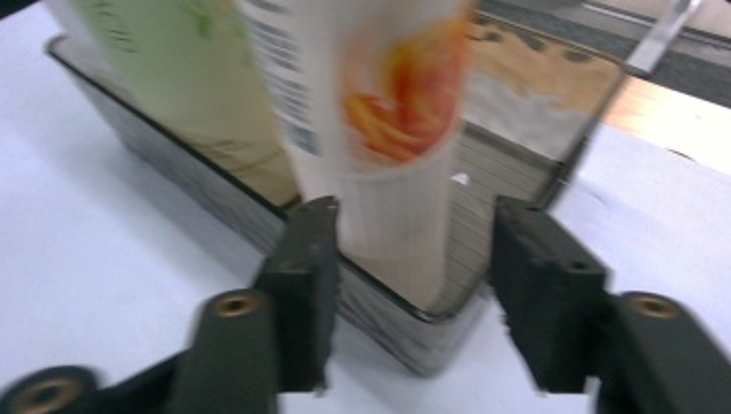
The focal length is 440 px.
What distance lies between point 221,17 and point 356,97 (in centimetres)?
9.5

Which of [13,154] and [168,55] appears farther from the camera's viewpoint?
[13,154]

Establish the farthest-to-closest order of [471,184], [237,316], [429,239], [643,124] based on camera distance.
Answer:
[643,124] → [471,184] → [429,239] → [237,316]

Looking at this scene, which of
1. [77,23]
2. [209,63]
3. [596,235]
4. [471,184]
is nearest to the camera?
[209,63]

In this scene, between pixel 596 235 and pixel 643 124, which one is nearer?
pixel 596 235

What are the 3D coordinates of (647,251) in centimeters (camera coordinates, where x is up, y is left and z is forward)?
(-2.3, -14.4, 22.0)

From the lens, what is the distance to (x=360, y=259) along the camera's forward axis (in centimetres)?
14.9

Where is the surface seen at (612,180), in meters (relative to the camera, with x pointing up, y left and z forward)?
(0.015, -0.142, 0.247)

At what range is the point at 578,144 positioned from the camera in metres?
0.168

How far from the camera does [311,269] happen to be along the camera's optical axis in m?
0.073

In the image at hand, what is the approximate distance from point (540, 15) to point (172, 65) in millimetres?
1506

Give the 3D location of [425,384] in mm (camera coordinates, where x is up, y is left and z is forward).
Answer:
(-79, -27, 194)

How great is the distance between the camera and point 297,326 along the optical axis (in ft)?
0.243

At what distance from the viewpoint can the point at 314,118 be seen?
100 mm

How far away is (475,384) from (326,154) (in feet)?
0.449

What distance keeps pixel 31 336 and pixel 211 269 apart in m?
0.094

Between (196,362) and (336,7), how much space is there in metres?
0.060

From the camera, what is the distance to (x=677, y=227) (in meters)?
0.226

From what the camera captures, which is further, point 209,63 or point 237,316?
point 209,63

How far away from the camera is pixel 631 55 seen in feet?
4.067

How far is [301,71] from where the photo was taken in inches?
3.51

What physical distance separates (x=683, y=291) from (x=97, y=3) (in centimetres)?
27.3

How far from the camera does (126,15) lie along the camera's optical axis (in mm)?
151
